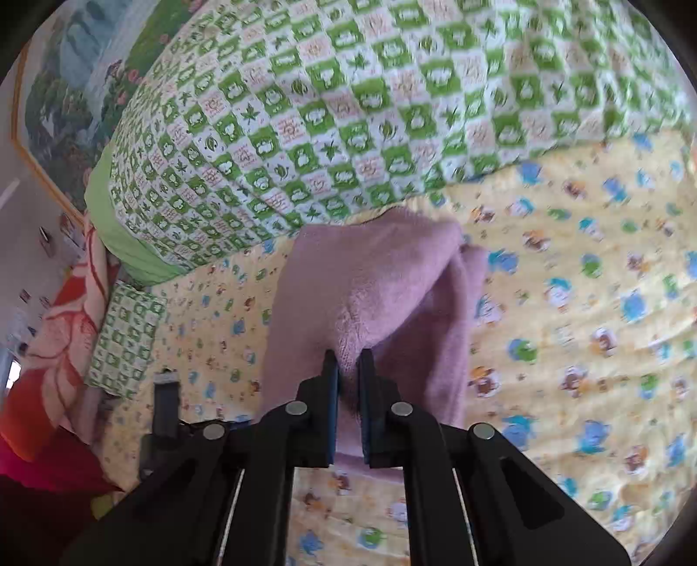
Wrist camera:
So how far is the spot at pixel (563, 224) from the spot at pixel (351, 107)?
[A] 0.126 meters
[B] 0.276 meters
[B]
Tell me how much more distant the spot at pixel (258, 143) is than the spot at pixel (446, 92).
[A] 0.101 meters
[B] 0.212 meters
[A]
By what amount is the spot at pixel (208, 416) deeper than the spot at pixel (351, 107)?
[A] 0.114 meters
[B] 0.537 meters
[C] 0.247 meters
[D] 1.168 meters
[A]
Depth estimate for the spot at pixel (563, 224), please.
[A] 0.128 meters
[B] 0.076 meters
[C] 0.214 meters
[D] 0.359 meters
[C]
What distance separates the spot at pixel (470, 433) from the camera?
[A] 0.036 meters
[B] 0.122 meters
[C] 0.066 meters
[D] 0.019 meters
[C]
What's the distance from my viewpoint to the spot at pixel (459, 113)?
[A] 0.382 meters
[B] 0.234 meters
[B]
